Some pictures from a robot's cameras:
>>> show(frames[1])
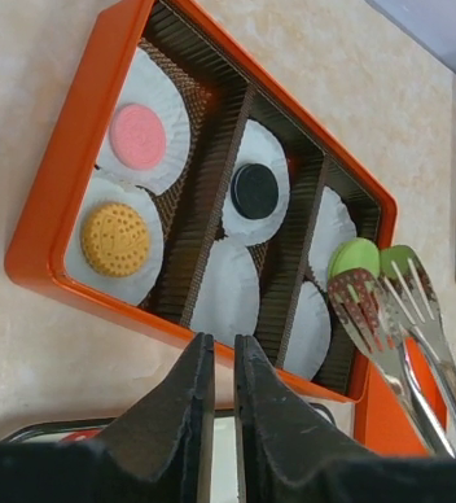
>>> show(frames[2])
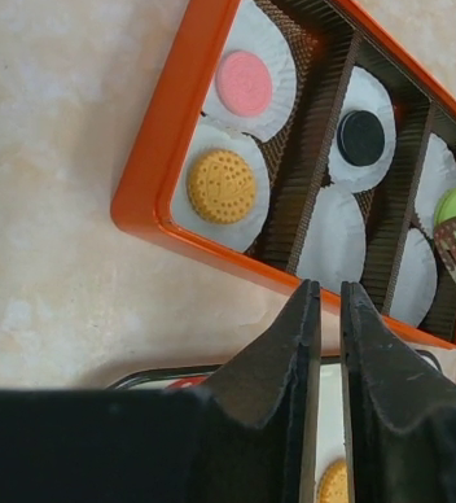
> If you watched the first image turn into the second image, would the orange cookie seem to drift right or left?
right
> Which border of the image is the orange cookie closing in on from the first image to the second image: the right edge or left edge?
right edge
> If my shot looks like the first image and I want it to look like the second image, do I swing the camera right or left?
left
